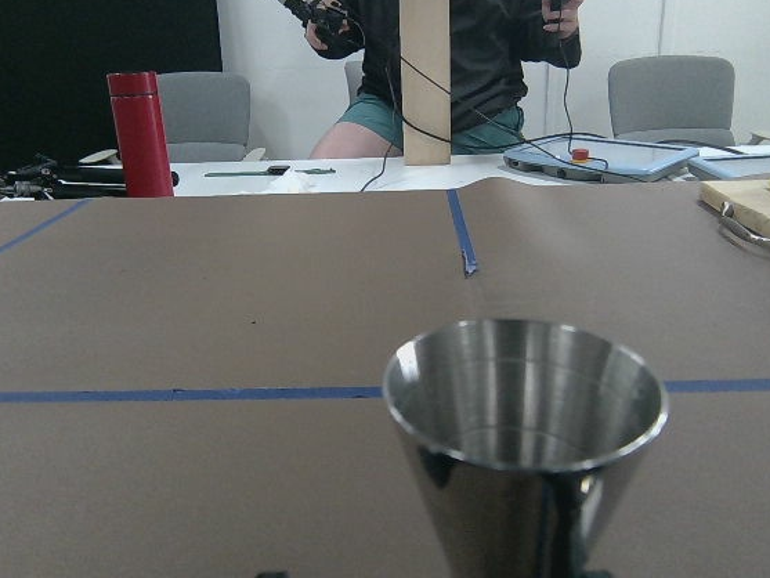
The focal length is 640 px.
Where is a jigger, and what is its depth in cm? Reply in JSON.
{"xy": [527, 419], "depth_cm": 13.6}
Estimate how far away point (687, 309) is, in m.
0.403
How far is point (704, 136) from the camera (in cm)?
217.8
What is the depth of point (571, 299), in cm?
42.3
